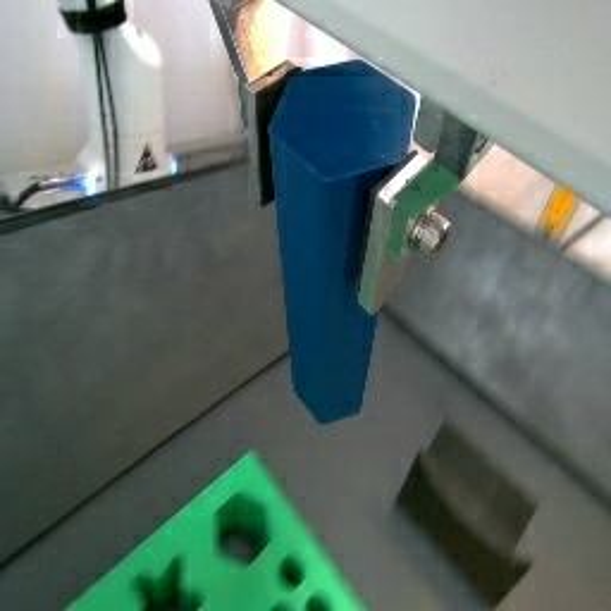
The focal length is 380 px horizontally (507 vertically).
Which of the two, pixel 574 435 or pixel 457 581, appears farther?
pixel 574 435

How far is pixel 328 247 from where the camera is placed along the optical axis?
5.25 inches

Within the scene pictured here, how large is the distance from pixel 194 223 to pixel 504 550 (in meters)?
0.426

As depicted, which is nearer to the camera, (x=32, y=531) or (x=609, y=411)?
(x=32, y=531)

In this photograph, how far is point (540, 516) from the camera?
1.493 feet

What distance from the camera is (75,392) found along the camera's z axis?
0.367 meters

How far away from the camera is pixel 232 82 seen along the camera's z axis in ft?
3.443

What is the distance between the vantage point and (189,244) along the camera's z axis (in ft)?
1.502

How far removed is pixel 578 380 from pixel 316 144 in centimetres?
56.6

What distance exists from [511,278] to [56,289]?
0.613 meters

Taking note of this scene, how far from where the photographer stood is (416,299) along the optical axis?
2.068 ft

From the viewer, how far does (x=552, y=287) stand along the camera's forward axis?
0.558 metres

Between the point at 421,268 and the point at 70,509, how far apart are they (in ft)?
1.805

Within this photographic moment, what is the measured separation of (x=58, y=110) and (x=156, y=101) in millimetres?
283

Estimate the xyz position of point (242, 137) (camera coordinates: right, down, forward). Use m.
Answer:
(-0.162, -0.371, 1.079)

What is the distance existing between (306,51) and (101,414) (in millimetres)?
796

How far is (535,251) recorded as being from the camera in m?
0.579

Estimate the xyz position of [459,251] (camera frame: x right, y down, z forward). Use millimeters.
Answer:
(268, -70, 620)

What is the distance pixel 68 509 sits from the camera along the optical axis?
0.356 metres

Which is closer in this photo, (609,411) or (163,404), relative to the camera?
(163,404)

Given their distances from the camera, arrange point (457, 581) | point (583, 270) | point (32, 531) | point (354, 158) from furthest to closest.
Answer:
point (583, 270) → point (457, 581) → point (32, 531) → point (354, 158)

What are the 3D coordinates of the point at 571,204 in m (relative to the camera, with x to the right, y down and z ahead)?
(0.436, -0.125, 0.590)

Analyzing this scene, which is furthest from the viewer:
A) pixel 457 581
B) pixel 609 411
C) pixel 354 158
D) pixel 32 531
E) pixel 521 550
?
pixel 609 411
